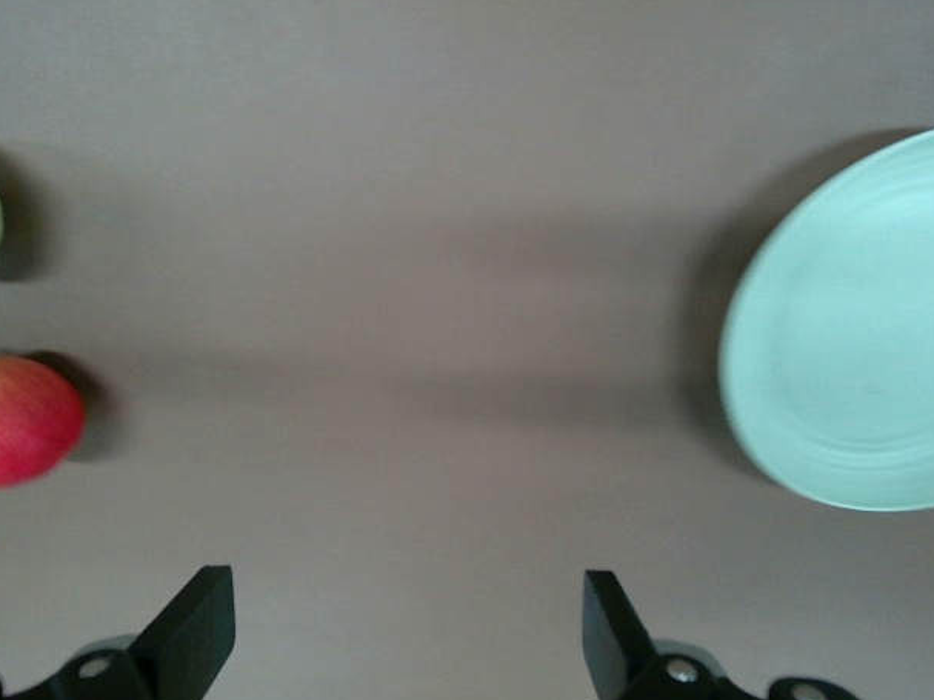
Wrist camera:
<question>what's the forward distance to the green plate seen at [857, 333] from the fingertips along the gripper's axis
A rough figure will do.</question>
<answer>19 cm</answer>
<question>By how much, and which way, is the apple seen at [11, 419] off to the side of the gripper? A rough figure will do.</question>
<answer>23 cm to the left</answer>
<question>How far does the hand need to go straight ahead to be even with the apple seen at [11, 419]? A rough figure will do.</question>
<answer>17 cm</answer>
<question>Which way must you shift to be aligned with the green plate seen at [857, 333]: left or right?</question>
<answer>right</answer>
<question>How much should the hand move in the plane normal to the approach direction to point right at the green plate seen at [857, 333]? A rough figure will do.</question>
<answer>25 cm to the right / 6 cm up</answer>
